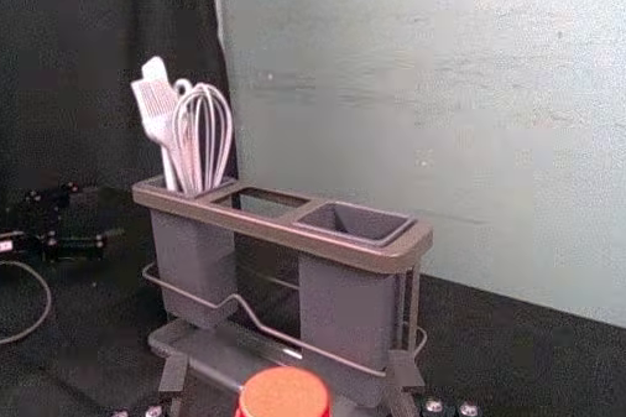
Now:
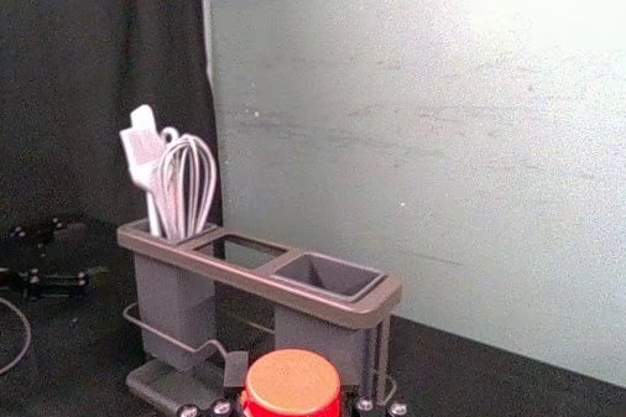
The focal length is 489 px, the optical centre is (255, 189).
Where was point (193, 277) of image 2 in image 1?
[212, 231]
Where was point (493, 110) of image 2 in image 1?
[519, 60]
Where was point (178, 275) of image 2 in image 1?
[197, 229]
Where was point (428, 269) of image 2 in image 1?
[451, 229]
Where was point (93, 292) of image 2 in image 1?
[111, 254]
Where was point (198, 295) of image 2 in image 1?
[218, 249]
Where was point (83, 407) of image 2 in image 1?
[105, 367]
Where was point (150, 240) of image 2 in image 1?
[166, 195]
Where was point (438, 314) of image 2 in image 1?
[462, 275]
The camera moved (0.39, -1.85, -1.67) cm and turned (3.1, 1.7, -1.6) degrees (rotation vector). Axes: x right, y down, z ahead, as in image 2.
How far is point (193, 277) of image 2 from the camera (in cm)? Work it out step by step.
Match in image 1: (212, 231)
Lens distortion: small
Without the rotation = (212, 231) rotated by (-3.1, -1.7, 1.6) degrees = (195, 257)
Parallax in y = 257 - 277 = -20 px
Pixels from centre = 257 - 189 = 68 px
Depth = (focal length * move down - pixels from centre * move ahead) / parallax = (489 * (-1.85) - 68 * (-1.67)) / (-20) = (-904.65 - (-113.56)) / (-20) = -791.09 / (-20) = 39.6 cm
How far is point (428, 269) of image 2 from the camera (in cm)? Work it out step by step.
Match in image 1: (451, 229)
Lens distortion: small
Without the rotation = (451, 229) rotated by (-3.1, -1.7, 1.6) degrees = (434, 260)
Parallax in y = 260 - 269 = -9 px, too small to triangulate
Depth by eye ~ 86.1 cm
